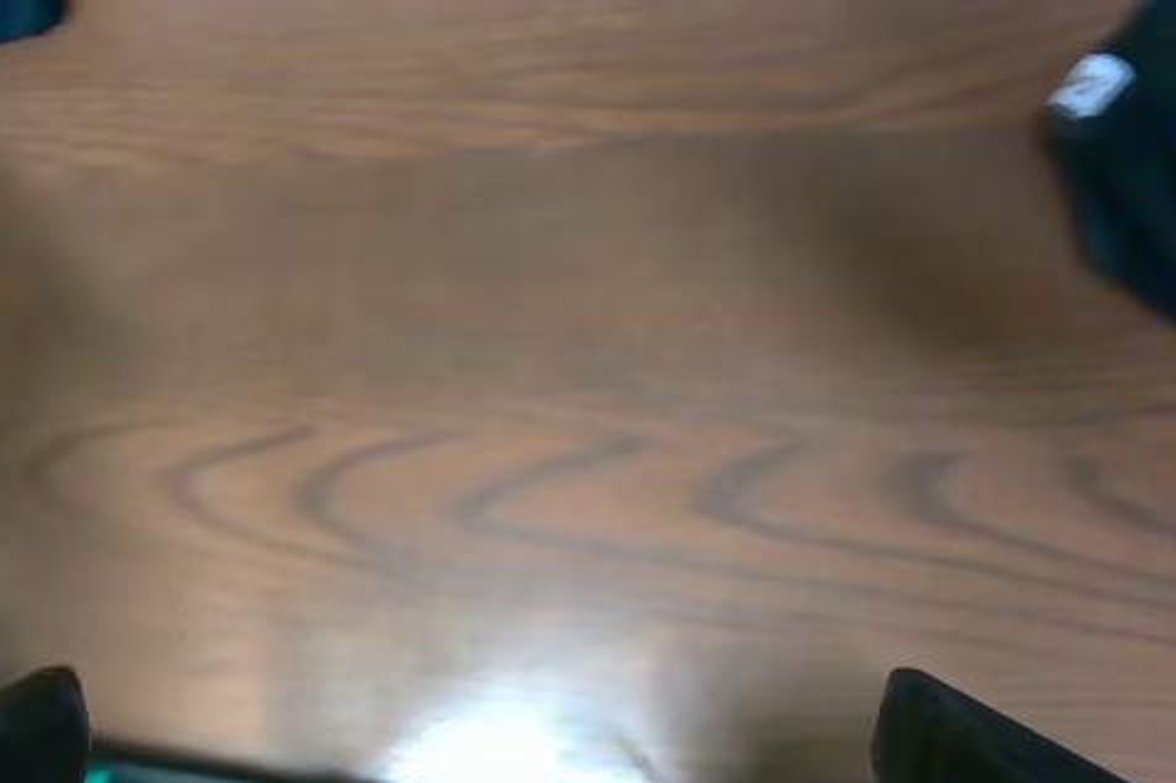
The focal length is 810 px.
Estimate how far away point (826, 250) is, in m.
0.435
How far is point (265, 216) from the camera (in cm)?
53.0
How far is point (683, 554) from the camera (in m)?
0.426
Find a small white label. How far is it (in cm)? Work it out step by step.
Pixel: (1103, 75)
Edges: (1065, 113), (1117, 60)
Size in pixels = √((1117 − 1065)² + (113 − 60)²) = 74 px
Physical size ≈ 3.9 cm
Distance = focal length × physical size ÷ size in pixels = 810 × 3.9 ÷ 74 = 42.7 cm
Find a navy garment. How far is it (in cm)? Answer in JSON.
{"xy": [1162, 134], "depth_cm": 39.9}
